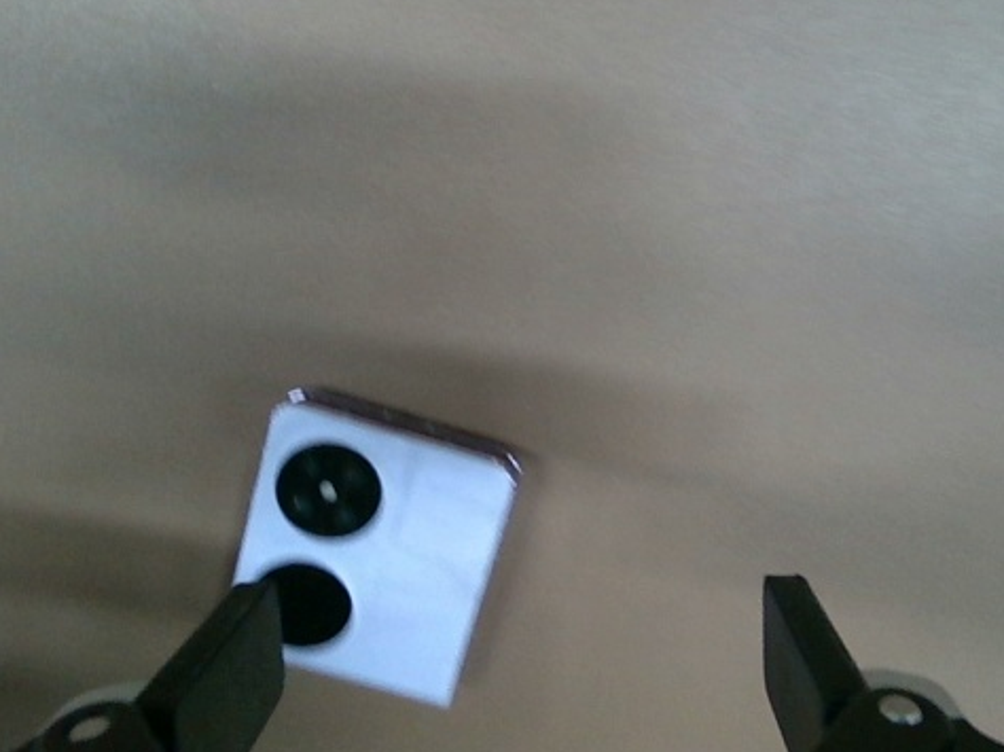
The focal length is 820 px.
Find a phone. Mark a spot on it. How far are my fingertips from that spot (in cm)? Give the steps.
Where the fingertips would meet: pixel (523, 592), depth ≈ 16.4 cm
Phone: pixel (390, 556), depth ≈ 24.6 cm
Ahead = object depth − fingertip depth = 24.6 − 16.4 = 8.2 cm
Right of the fingertips ≈ -4.5 cm
Down from the fingertips ≈ 1.9 cm
Total distance = √(ahead² + right² + down²) = √(8.2² + (-4.5)² + 1.9²) = 9.5 cm
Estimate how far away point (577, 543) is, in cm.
25.9
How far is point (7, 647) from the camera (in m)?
0.274
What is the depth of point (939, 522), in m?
0.253
